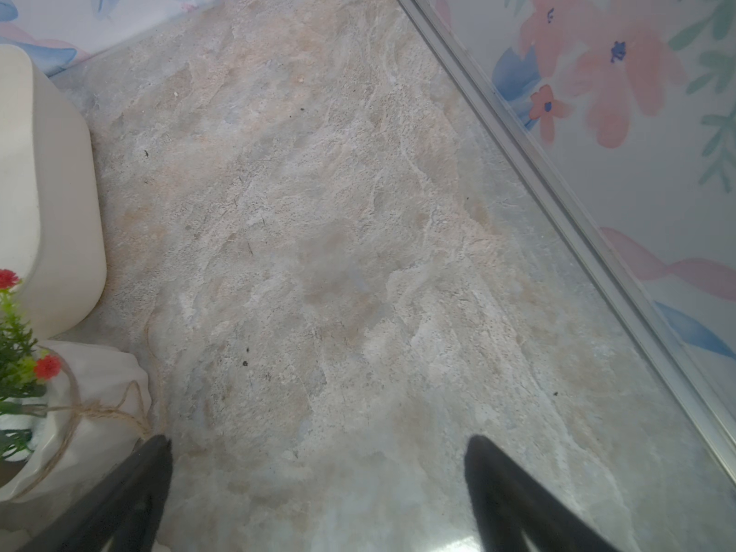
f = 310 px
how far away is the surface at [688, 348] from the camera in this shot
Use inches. 11.3
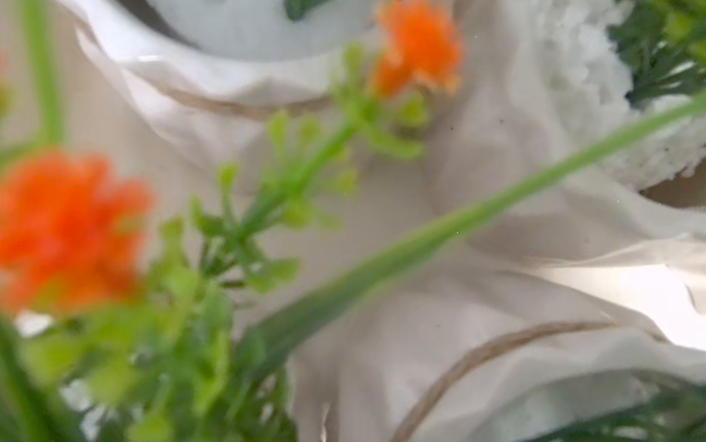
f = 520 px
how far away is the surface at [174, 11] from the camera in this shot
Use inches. 4.3
